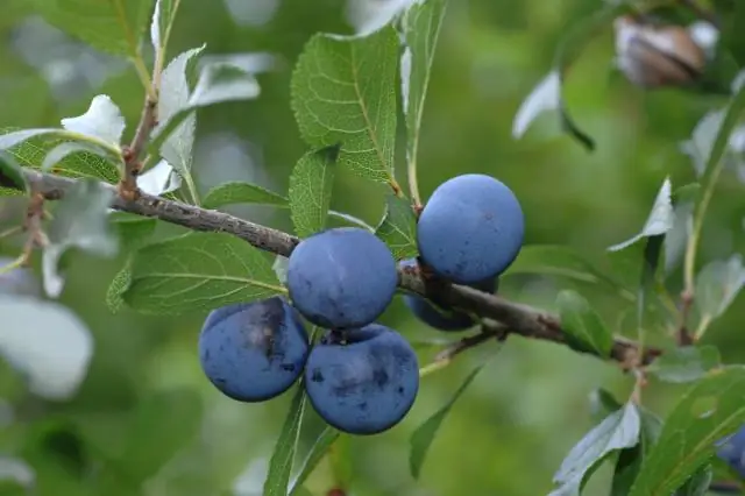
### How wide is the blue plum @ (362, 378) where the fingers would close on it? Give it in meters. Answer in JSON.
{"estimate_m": 0.014}

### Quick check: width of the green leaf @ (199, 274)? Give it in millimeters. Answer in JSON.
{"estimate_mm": 9}

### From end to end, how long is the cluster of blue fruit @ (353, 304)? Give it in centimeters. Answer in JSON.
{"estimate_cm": 4.1}

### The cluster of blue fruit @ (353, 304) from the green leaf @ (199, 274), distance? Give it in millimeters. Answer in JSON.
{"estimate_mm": 18}

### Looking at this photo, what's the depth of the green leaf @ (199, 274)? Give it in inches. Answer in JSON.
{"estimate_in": 7.4}

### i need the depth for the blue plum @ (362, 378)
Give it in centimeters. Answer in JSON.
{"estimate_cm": 19.3}

